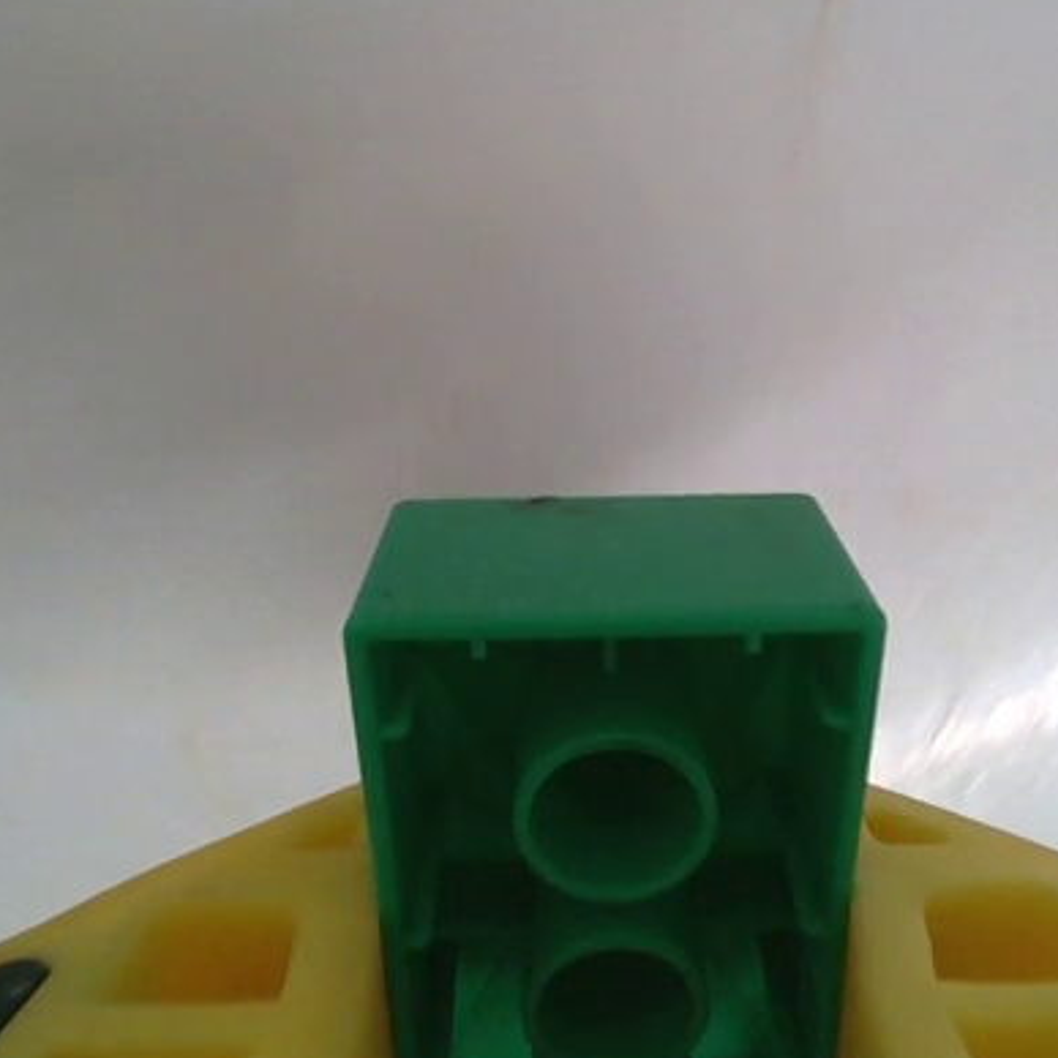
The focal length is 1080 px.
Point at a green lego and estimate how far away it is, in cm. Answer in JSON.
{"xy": [612, 691], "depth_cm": 6.8}
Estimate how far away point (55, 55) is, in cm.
13.6
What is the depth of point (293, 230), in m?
0.141
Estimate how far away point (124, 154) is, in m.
0.139
